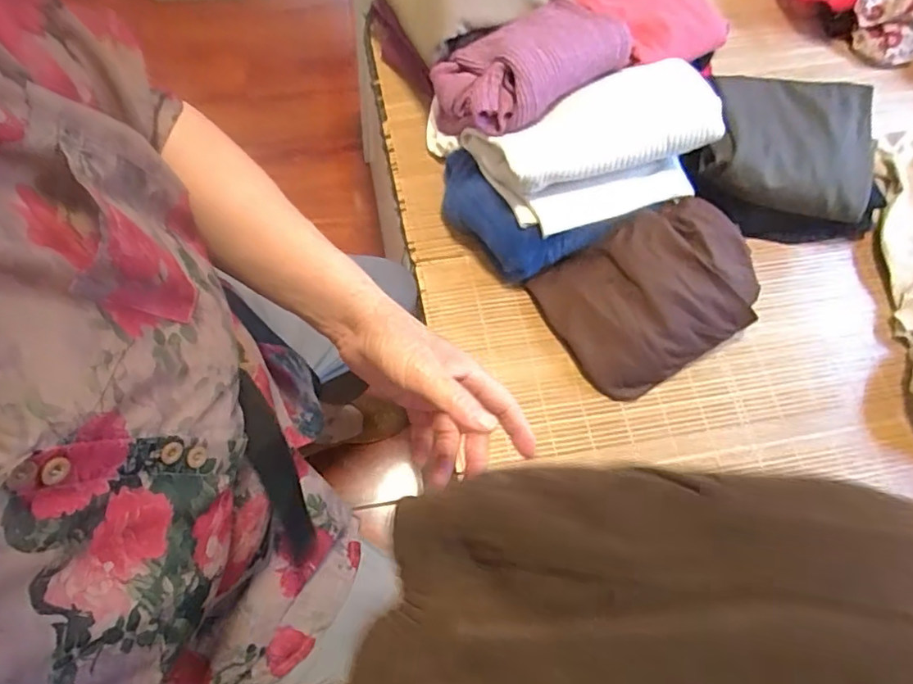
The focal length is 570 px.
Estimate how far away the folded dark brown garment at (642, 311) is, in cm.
71.1
